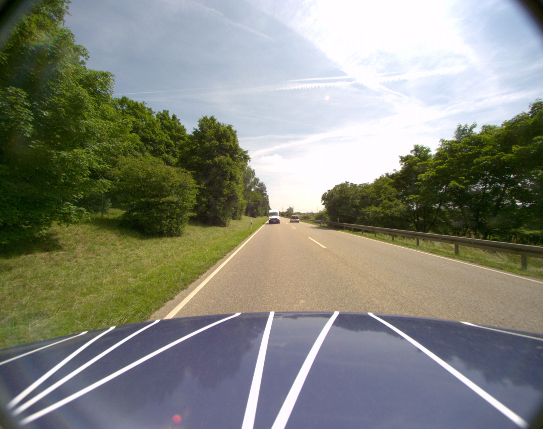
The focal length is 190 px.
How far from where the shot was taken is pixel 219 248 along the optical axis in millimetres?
9708

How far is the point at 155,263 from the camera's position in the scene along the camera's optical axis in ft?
25.1

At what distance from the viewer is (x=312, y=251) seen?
855 cm

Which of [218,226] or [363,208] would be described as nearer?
[363,208]

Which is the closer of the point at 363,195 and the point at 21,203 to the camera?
the point at 21,203

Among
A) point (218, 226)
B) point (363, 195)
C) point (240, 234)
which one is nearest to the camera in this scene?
point (240, 234)

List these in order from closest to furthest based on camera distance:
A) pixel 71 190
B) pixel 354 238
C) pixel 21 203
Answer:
pixel 21 203 → pixel 71 190 → pixel 354 238

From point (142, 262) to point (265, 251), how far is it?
199 inches

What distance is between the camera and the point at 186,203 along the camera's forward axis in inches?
556

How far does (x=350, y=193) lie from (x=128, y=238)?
63.9ft

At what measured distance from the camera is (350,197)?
20430 mm

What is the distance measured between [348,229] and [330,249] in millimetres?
12872

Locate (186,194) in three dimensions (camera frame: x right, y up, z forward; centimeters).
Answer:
(-651, 164, 1448)

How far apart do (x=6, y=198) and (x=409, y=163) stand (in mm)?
29318

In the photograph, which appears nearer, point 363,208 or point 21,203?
point 21,203

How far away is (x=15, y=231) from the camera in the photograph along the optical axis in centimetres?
621

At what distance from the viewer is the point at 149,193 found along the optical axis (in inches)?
464

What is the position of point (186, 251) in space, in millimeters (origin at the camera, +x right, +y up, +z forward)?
(-4480, -1799, 9962)

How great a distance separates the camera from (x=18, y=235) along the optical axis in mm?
6167

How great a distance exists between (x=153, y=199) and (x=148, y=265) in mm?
6513

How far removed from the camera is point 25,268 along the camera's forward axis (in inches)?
226

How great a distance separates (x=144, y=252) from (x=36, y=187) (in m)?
4.40

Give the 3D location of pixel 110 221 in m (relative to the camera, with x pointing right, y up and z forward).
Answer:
(-10.75, -0.34, 12.62)
